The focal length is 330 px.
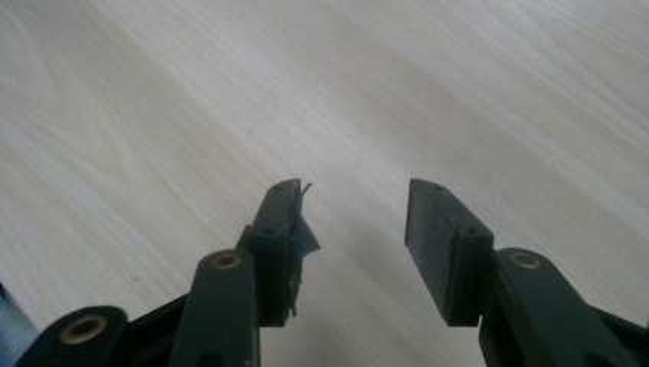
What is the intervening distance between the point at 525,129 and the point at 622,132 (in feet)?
0.146

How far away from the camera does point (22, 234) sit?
14.4cm

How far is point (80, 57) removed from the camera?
0.165m

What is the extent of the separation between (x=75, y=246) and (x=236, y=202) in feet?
0.234

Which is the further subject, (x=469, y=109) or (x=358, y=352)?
(x=469, y=109)

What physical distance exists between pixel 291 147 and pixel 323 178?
0.021 m

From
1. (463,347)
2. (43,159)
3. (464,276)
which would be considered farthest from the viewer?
(43,159)

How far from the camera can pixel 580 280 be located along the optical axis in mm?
137

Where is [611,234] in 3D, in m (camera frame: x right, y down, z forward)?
(0.124, 0.022, 0.142)

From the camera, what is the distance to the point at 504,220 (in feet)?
0.473

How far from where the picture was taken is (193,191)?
0.148 m

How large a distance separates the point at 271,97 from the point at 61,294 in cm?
12.4

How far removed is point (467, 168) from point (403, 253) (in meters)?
0.049

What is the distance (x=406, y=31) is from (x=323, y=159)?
0.080m

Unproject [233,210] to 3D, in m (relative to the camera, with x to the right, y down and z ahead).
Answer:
(-0.040, 0.012, 0.146)

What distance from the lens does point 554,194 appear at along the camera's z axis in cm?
14.7

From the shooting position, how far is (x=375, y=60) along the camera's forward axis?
164mm

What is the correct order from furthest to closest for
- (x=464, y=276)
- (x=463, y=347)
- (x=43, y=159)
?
(x=43, y=159) > (x=463, y=347) > (x=464, y=276)

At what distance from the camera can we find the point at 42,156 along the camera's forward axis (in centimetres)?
15.3

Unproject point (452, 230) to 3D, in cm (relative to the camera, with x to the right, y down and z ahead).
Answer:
(2.9, 1.1, 7.4)

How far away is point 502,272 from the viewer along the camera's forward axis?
6.6cm

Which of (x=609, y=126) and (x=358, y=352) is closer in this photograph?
(x=358, y=352)
